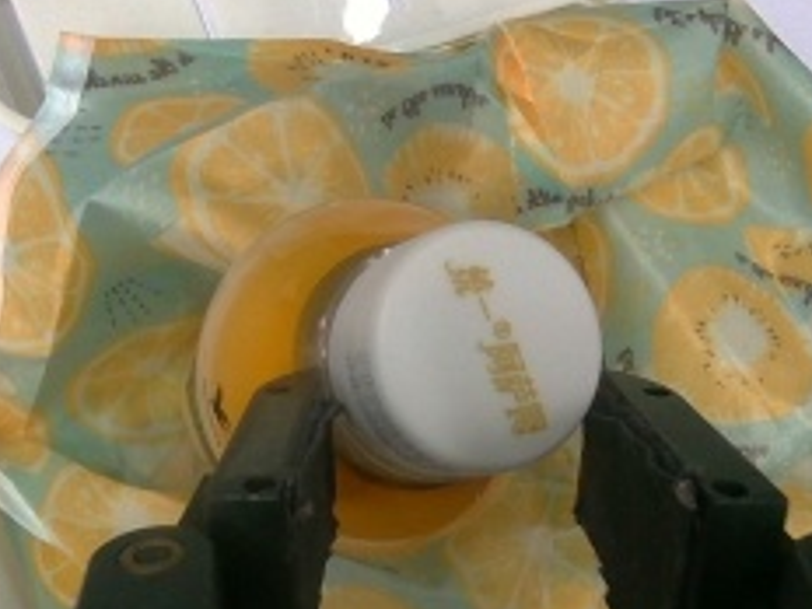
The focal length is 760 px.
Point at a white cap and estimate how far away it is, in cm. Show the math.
Location: (463, 334)
Endpoints: (442, 230), (483, 475)
Size in the image = √((483 - 442)² + (475 - 230)²) = 248 px
Real size ≈ 2.8 cm
Distance = focal length · real size / size in the image = 760 · 2.8 / 248 = 8.6 cm
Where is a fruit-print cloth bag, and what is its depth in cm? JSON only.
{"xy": [624, 127], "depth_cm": 20.9}
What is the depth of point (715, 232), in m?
0.23
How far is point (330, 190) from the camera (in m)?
0.17
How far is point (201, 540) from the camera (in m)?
0.07
